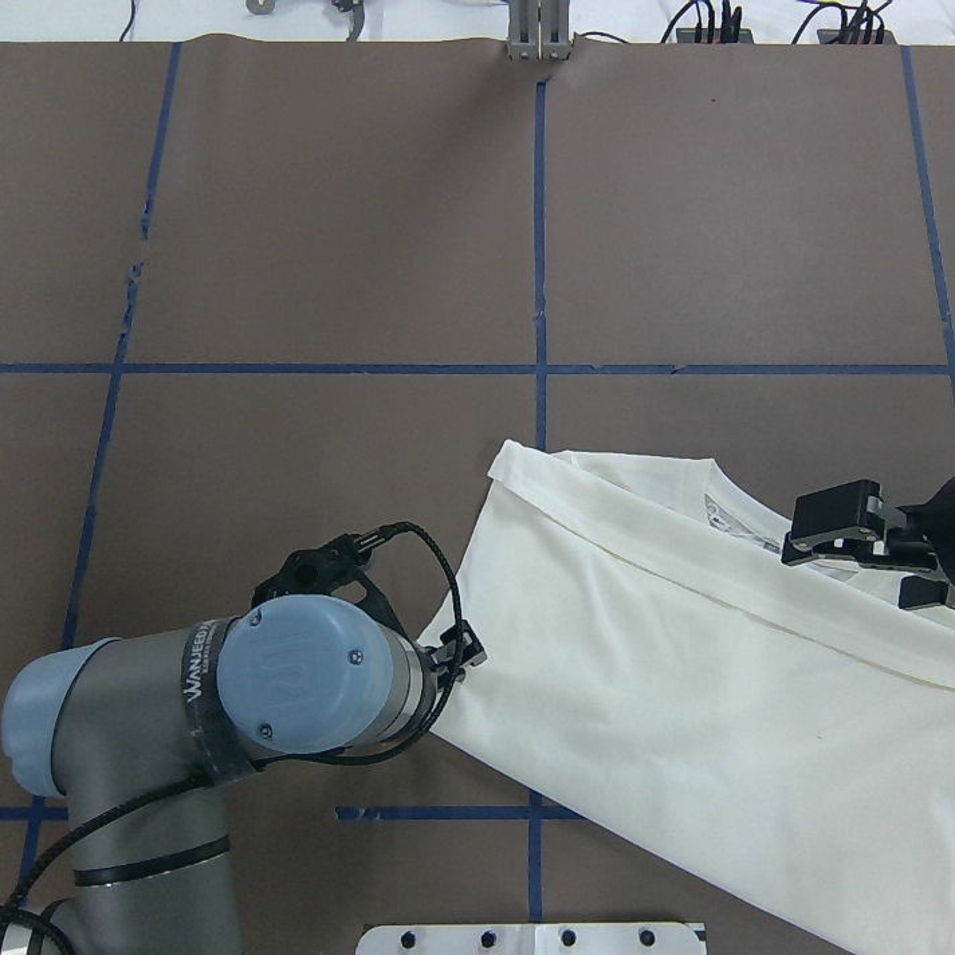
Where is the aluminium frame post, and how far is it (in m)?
(537, 30), 0.989 m
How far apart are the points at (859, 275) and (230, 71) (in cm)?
70.4
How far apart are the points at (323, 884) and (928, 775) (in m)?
0.486
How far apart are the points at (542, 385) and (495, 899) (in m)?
0.449
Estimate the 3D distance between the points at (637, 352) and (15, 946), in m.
0.661
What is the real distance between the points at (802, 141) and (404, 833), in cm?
78.9
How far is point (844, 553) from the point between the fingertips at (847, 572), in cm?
6.9
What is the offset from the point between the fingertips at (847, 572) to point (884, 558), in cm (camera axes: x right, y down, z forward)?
-0.4, -1.5, -8.2
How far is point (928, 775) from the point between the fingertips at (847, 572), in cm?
24.8
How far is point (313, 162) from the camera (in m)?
0.981
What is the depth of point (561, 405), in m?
0.888
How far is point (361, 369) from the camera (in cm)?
89.9
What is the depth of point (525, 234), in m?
0.953
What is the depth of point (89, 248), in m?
0.940
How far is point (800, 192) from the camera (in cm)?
97.7
